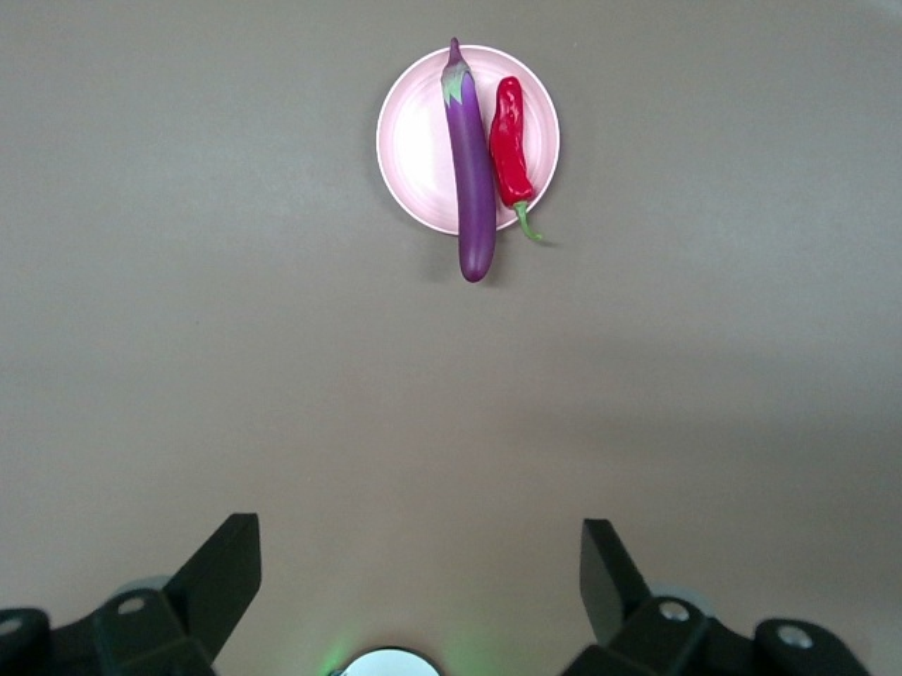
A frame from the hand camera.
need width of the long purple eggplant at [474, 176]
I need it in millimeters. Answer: 37
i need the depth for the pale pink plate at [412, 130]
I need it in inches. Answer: 23.9
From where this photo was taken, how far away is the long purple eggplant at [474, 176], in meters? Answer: 0.565
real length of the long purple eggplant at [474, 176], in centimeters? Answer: 25.2
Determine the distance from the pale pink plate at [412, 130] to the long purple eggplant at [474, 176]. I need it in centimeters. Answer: 10.3
